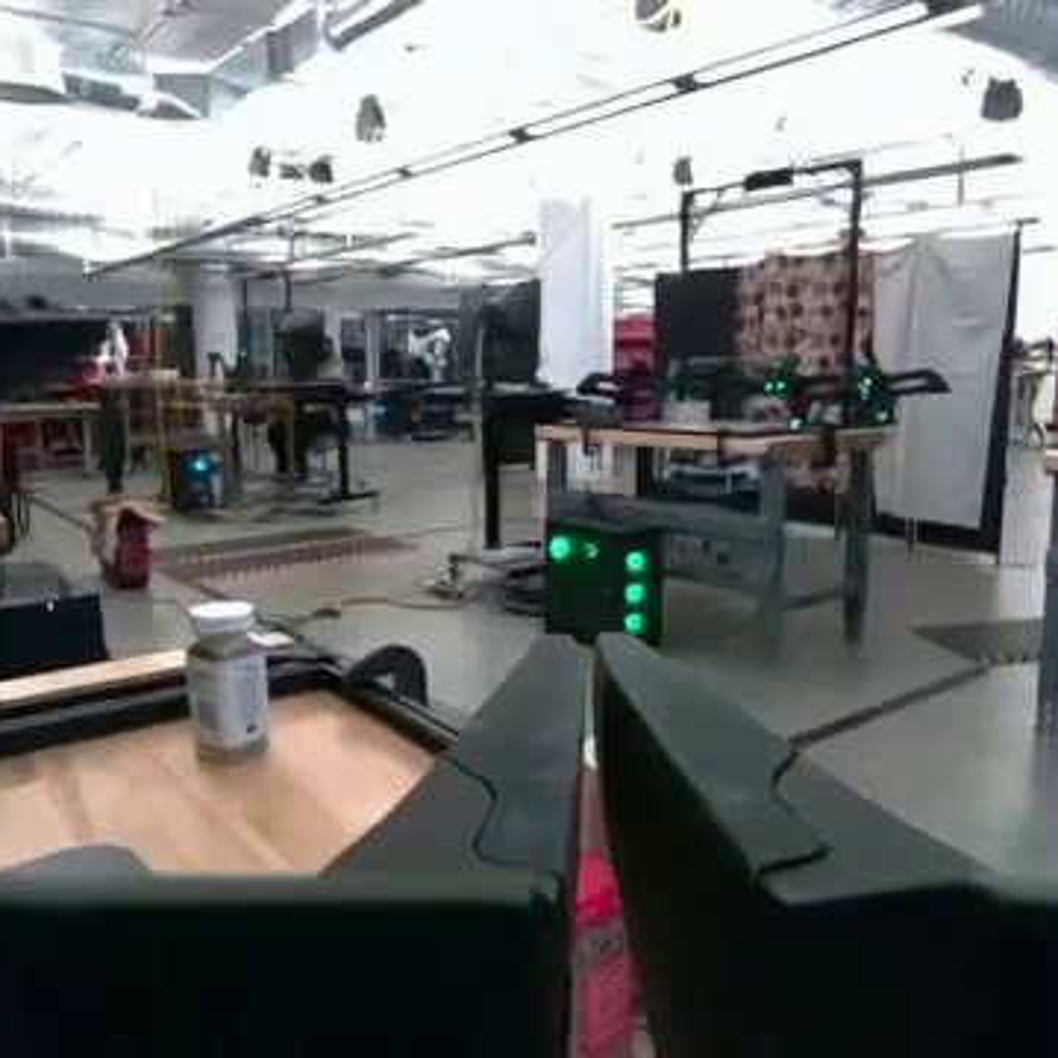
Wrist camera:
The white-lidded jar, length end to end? Roughly 11.6 cm
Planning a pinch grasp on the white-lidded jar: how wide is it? Roughly 5.5 cm
